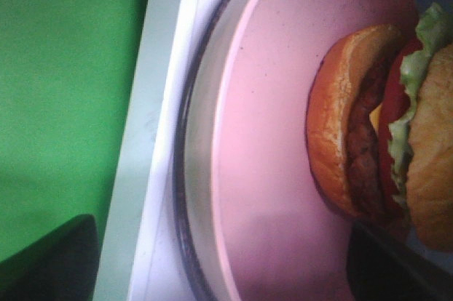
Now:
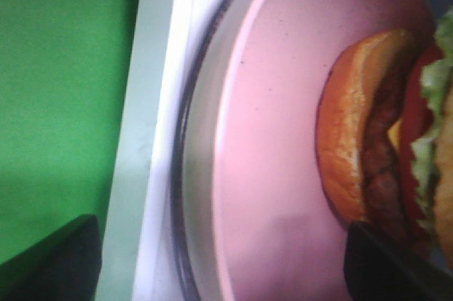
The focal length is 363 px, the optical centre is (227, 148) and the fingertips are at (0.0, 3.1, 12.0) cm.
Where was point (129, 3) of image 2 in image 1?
out of view
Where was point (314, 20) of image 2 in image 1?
[308, 13]
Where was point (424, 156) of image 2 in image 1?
[399, 136]
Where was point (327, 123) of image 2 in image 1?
[316, 108]
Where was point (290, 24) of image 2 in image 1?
[286, 15]
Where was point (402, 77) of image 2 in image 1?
[386, 67]
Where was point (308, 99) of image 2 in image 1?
[300, 86]
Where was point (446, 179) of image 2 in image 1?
[418, 157]
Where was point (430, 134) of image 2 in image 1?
[406, 117]
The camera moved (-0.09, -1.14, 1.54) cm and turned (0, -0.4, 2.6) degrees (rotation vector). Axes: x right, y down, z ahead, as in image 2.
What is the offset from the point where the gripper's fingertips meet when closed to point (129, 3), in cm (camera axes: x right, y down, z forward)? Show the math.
Same point in image 1: out of view, so can't triangulate
Estimated depth ≈ 15.3 cm
Right of the camera = (x - centre x) × depth / focal length = (129 - 227) × 15.3 / 363 = -4.1 cm
Down from the camera = (y - centre y) × depth / focal length = (3 - 148) × 15.3 / 363 = -6.1 cm
Offset = (right, down, depth) - fingertips = (-4.1, -6.1, 15.3) - (0.0, 3.1, 12.0) = (-4.1, -9.2, 3.3) cm
Between the fingers? no
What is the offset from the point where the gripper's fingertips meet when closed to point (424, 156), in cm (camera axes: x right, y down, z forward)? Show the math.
Same point in image 1: (399, 136)
Lens distortion: small
Without the rotation = (399, 136) rotated by (0, 0.4, -2.6) degrees = (401, 128)
Parallax in y = 128 - 156 = -28 px
Pixels from centre = 128 - 148 = -20 px
Depth = (focal length × move down - pixels from centre × move ahead) / parallax = (363 × (-1.14) - (-20) × 1.54) / (-28) = (-413.82 - (-30.8)) / (-28) = -383.02 / (-28) = 13.7 cm
Right of the camera = (x - centre x) × depth / focal length = (424 - 227) × 13.7 / 363 = 7.4 cm
Down from the camera = (y - centre y) × depth / focal length = (156 - 148) × 13.7 / 363 = 0.3 cm
Offset = (right, down, depth) - fingertips = (7.4, 0.3, 13.7) - (0.0, 3.1, 12.0) = (7.4, -2.8, 1.7) cm
Between the fingers? no
